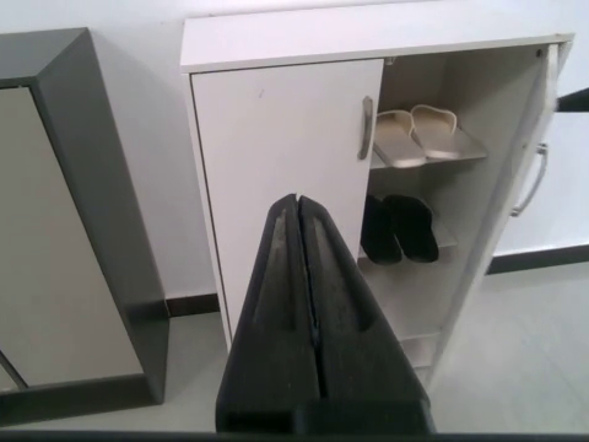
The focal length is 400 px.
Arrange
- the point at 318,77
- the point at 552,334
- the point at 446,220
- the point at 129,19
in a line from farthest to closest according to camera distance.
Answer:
1. the point at 552,334
2. the point at 446,220
3. the point at 129,19
4. the point at 318,77

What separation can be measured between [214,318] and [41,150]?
2.064 feet

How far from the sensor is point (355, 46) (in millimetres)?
472

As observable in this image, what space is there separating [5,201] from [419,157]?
0.56 metres

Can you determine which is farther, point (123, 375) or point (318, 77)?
point (123, 375)

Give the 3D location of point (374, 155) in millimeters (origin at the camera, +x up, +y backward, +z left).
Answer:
(100, -623, -121)

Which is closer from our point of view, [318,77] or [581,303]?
[318,77]

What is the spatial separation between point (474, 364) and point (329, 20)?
0.76 meters

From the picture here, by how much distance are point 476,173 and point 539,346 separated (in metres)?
0.52

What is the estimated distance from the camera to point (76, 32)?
1.886 feet

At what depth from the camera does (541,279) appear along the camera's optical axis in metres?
1.07

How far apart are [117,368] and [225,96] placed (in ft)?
1.76

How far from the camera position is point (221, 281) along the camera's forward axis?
626 millimetres

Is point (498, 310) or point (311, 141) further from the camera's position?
point (498, 310)

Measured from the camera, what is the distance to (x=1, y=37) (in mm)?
559

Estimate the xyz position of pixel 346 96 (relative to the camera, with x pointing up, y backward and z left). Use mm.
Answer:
(148, -482, -61)

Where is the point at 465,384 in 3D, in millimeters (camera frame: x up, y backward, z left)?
(-343, -859, -356)

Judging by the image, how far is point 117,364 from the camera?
2.277 ft

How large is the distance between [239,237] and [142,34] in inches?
14.16

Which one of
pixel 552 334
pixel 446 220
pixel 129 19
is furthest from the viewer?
pixel 552 334

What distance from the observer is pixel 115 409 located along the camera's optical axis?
78.9 centimetres

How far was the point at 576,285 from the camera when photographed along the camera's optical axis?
1065mm

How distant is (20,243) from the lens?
514 mm
